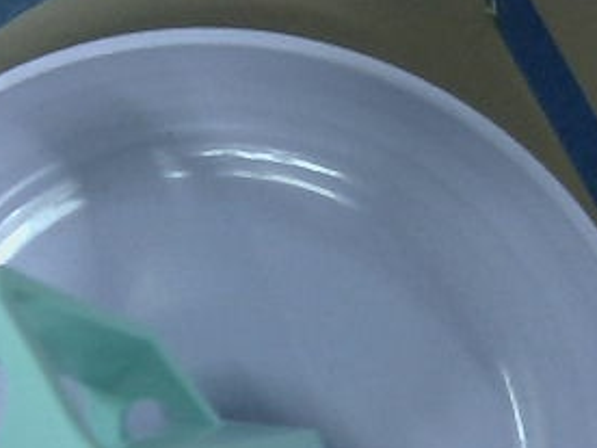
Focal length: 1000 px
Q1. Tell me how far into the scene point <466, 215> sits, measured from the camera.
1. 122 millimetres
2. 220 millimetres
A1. 2. 220 millimetres

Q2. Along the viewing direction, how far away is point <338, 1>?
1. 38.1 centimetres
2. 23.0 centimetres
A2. 2. 23.0 centimetres

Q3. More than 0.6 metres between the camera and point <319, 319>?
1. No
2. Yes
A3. 1. No

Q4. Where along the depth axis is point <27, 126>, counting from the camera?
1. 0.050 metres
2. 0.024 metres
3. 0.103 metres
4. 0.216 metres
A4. 4. 0.216 metres

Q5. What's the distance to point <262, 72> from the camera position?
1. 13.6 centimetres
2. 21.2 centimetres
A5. 2. 21.2 centimetres

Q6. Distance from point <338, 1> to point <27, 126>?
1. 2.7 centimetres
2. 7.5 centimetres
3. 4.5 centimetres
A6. 2. 7.5 centimetres

